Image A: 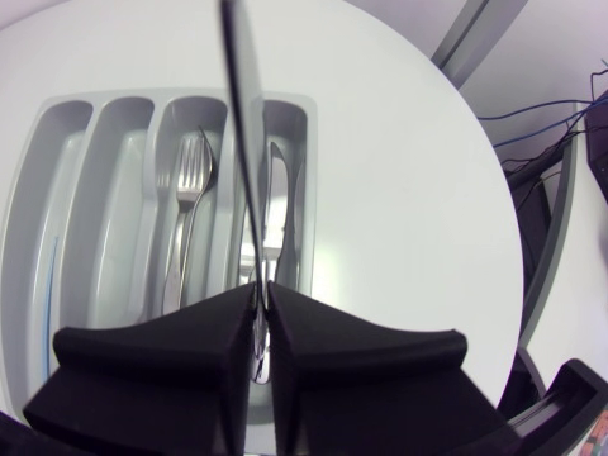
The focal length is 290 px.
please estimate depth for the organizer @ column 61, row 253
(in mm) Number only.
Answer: 165
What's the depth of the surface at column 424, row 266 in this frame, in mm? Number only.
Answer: 272
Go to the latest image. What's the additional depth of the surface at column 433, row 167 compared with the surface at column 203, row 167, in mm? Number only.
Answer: 57
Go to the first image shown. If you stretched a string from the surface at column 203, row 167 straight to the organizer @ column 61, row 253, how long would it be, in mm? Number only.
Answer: 148
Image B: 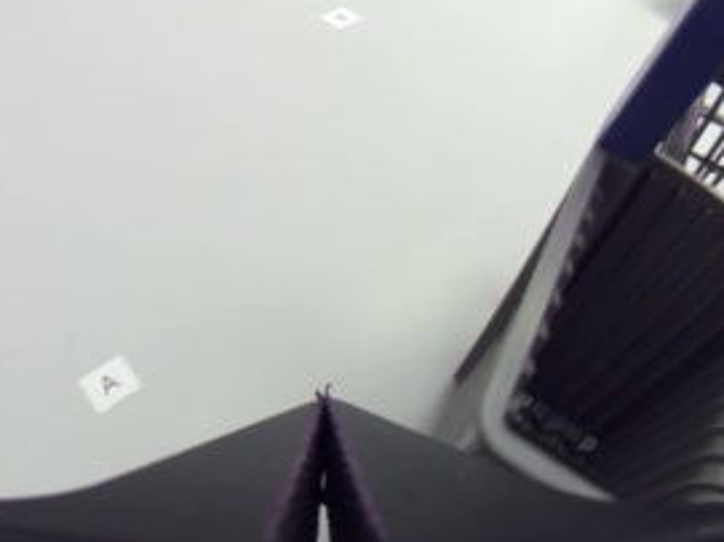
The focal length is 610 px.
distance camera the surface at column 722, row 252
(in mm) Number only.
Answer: 114
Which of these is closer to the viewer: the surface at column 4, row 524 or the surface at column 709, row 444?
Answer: surface at column 4, row 524
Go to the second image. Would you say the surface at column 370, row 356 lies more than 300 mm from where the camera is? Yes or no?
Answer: no
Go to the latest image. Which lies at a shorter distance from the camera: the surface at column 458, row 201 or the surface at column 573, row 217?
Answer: surface at column 573, row 217
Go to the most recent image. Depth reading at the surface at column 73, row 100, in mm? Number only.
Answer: 260
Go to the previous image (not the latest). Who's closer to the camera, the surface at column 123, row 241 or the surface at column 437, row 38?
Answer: surface at column 123, row 241
